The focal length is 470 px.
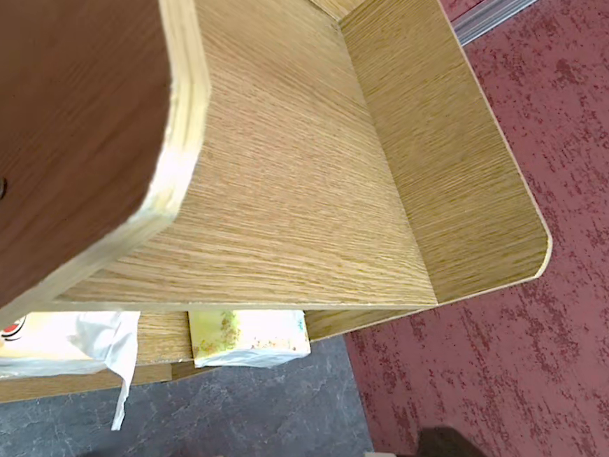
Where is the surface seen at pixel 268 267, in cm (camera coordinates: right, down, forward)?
(-1.9, 1.7, 22.6)

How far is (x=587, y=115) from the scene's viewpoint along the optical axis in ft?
2.578

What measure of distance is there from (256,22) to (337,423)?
630 millimetres

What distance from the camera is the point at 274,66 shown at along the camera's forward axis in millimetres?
307

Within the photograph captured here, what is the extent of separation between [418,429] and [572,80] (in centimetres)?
56.5

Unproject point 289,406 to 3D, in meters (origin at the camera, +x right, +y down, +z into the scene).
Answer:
(-0.029, 0.235, 0.704)

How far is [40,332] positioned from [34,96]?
13.7 centimetres

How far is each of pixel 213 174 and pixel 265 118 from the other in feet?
0.234

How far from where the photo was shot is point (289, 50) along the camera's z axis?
0.337m

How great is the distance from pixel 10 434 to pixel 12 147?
361 mm

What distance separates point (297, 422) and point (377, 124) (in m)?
0.453

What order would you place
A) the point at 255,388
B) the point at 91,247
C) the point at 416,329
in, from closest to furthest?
the point at 91,247, the point at 255,388, the point at 416,329

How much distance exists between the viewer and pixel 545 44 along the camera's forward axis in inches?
32.37

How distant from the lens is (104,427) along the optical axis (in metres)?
0.461

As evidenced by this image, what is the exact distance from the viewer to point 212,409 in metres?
0.584

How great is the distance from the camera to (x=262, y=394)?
666 mm

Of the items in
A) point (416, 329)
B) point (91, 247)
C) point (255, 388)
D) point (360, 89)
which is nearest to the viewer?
point (91, 247)

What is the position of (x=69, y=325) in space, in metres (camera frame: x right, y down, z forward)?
(-0.122, 0.047, 0.228)

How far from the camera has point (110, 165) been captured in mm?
96

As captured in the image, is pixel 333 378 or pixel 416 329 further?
pixel 416 329

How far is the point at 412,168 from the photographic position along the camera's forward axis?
0.397 meters

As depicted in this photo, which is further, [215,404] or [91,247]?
[215,404]

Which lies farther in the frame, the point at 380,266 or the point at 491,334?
the point at 491,334
